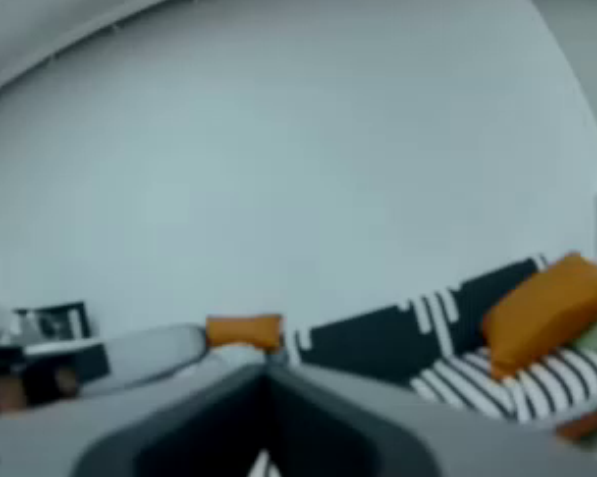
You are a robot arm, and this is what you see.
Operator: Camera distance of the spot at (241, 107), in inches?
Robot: Roughly 57.3 in.
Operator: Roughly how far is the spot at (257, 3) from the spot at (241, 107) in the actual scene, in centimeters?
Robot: About 70.5 cm, straight-line.
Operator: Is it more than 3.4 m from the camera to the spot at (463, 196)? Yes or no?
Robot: No
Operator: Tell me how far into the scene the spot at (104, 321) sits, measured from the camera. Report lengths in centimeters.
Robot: Estimated at 140.6 cm.
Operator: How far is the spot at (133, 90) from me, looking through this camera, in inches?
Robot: It's about 58.3 in away.
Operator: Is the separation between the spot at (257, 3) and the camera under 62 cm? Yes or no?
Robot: No
